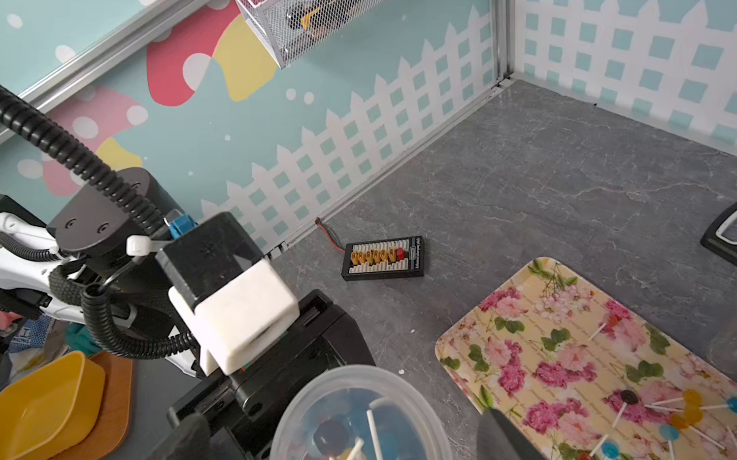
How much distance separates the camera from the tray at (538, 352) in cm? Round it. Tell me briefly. 45 cm, roughly.
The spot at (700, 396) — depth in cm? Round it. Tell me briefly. Around 37 cm.
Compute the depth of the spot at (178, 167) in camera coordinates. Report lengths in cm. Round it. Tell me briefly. 60 cm or so.
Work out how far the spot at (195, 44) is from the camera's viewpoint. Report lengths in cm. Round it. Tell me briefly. Around 52 cm.
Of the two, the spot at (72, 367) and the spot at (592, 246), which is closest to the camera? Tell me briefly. The spot at (592, 246), I think.
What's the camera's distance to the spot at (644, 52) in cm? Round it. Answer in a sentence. The spot at (644, 52) sits about 61 cm away.
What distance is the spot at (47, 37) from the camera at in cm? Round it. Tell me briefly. Close to 43 cm.
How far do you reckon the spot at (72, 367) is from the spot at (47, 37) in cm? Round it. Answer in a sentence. The distance is about 56 cm.
